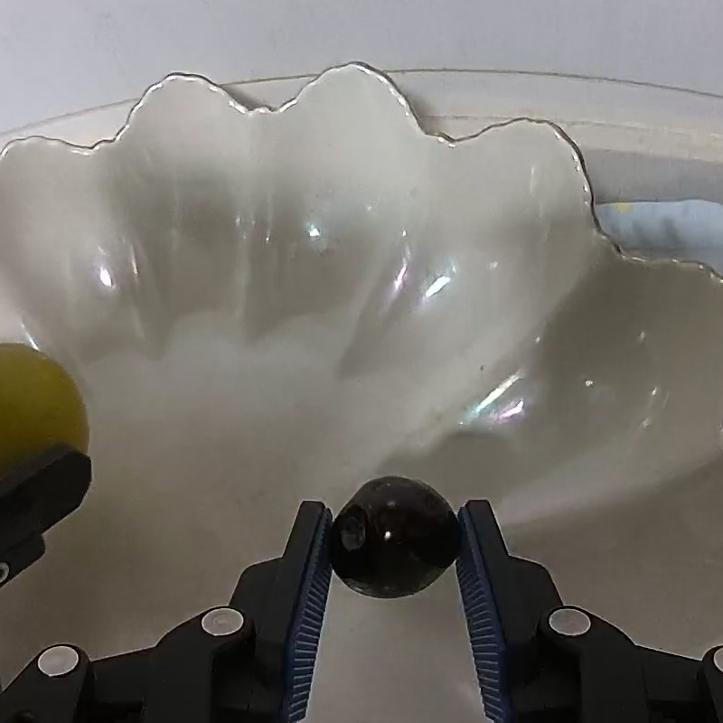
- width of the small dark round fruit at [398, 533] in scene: 2.7 cm
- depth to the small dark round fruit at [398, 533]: 10.8 cm
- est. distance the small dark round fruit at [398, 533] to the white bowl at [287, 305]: 9.6 cm
